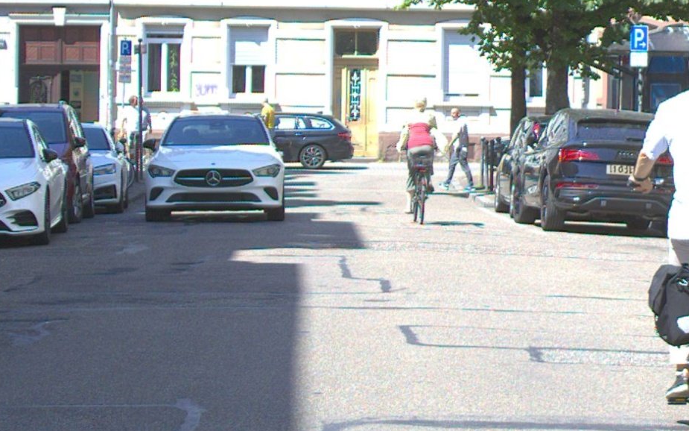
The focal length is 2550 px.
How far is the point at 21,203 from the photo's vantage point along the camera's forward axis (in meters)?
27.8

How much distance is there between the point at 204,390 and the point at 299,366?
4.00 feet

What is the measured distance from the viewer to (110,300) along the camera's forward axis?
20269 mm

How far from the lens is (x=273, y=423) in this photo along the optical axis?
12.3m

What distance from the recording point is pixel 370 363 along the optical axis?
49.0ft

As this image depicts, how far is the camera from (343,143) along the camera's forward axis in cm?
6678

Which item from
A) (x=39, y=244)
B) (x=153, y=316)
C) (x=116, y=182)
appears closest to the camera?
(x=153, y=316)

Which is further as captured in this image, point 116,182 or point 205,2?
point 205,2

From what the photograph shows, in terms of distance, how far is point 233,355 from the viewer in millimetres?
15414

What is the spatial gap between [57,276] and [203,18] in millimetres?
48867

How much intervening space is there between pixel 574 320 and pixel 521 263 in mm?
6490

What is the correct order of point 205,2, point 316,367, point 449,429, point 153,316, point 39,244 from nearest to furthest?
1. point 449,429
2. point 316,367
3. point 153,316
4. point 39,244
5. point 205,2

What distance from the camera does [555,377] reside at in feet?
46.9

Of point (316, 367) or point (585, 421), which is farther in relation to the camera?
point (316, 367)

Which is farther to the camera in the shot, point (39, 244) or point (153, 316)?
point (39, 244)

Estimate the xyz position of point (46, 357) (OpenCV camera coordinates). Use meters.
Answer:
(-1.80, 0.85, 15.49)

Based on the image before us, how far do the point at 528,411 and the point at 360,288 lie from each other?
860 cm

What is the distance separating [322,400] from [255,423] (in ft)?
2.94

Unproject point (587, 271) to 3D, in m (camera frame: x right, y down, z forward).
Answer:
(2.29, 0.53, 24.04)

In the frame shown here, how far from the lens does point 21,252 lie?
26858 mm

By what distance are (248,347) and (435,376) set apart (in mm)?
1954

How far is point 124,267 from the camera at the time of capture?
23961 millimetres

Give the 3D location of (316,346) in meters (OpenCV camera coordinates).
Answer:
(-0.17, 0.81, 16.02)
